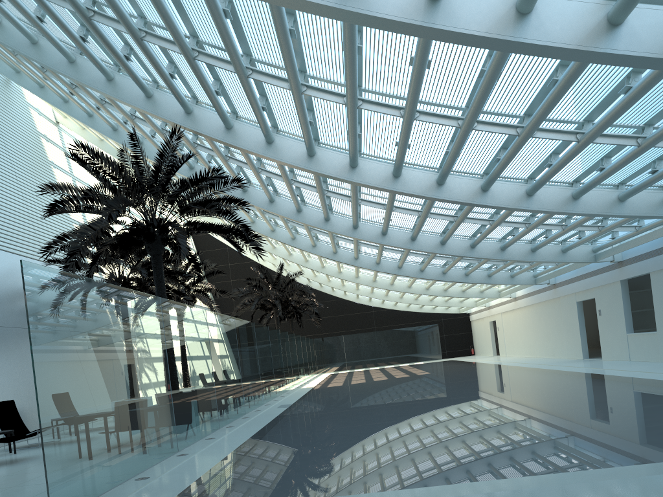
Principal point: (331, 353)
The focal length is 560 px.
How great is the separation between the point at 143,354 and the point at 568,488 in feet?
20.5

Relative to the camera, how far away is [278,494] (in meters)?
5.88

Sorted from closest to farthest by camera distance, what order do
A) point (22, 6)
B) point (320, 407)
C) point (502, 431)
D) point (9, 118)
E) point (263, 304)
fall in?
point (502, 431)
point (22, 6)
point (320, 407)
point (9, 118)
point (263, 304)

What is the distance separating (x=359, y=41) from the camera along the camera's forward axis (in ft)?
25.2

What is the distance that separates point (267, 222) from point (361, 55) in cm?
1500

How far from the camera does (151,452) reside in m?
8.41

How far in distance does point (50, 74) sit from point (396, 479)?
52.1 feet

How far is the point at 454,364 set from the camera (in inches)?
1291

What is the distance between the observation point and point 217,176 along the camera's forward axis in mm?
12019

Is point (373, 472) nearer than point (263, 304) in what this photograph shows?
Yes

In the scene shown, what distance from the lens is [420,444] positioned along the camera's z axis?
7.86 metres

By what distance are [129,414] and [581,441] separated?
5861 millimetres

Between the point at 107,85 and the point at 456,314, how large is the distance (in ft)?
110

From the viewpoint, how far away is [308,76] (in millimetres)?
9365

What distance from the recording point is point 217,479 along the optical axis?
707 centimetres

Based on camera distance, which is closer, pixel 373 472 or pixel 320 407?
pixel 373 472

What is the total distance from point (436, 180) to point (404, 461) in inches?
293

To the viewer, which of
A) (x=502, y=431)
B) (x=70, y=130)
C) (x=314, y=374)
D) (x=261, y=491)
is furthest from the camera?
(x=314, y=374)

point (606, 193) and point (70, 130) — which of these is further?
point (70, 130)

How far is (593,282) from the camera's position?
20.2 m

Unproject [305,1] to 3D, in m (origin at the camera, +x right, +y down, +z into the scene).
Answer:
(-0.28, -3.82, 6.12)

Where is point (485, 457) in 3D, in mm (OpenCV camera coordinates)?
(1773, 1199, 6480)

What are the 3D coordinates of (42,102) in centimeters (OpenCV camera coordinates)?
(-1238, -1075, 2417)
